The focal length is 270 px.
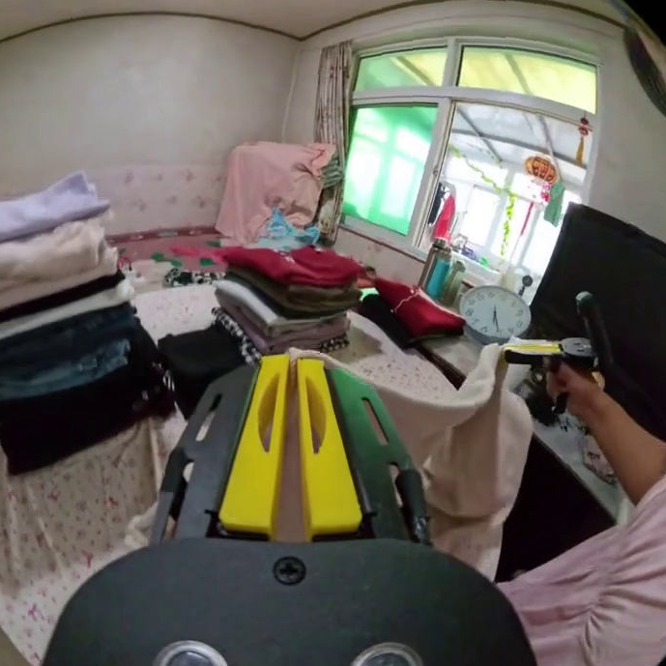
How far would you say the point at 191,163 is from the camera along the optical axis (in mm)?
2207

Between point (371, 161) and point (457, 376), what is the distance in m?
2.069

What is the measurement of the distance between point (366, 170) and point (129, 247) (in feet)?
7.042

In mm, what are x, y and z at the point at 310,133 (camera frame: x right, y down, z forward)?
(-148, -1970, 2308)

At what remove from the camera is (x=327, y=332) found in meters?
0.871

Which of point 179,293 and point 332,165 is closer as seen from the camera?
point 179,293

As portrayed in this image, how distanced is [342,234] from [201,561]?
247.2 centimetres

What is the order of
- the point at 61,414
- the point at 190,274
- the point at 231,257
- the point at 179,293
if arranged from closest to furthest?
the point at 61,414, the point at 231,257, the point at 179,293, the point at 190,274

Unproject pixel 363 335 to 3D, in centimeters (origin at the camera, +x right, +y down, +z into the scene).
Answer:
(11.9, 0.9, 104.7)

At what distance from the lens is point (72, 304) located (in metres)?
0.290

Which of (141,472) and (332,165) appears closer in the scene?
(141,472)

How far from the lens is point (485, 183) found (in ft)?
13.133

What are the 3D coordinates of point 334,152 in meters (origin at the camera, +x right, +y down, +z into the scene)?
(0.064, -1.551, 2.082)

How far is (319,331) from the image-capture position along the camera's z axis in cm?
84.1

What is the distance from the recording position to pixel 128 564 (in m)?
0.033

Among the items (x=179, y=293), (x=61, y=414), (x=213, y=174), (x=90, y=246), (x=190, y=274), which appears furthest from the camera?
(x=213, y=174)

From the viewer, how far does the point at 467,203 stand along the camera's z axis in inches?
170.14

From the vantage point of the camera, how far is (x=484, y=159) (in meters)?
3.818

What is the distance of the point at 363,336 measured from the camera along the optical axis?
103.9 centimetres

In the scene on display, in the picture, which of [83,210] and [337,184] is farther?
[337,184]

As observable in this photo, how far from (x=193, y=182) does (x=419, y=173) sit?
83.35 inches

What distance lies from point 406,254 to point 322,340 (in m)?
1.296

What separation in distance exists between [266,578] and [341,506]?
0.028 metres
